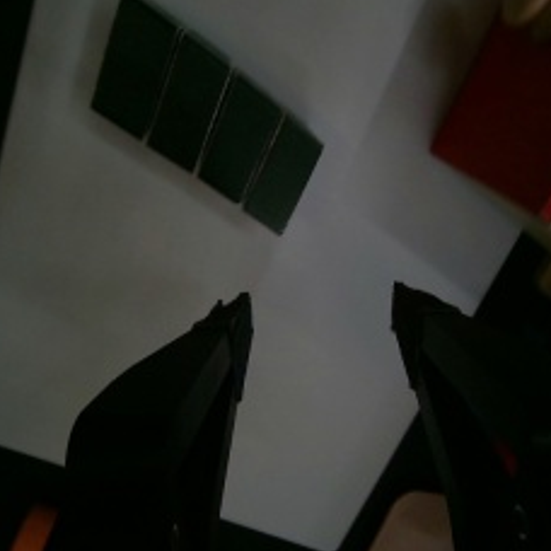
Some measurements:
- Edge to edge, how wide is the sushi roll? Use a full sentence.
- From the image, the width of the sushi roll is estimated at 25 millimetres.
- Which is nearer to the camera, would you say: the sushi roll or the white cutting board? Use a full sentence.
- Of the sushi roll and the white cutting board, the camera is closer to the sushi roll.
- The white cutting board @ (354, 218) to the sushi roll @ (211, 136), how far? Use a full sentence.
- The actual distance between the white cutting board and the sushi roll is close to 92 millimetres.
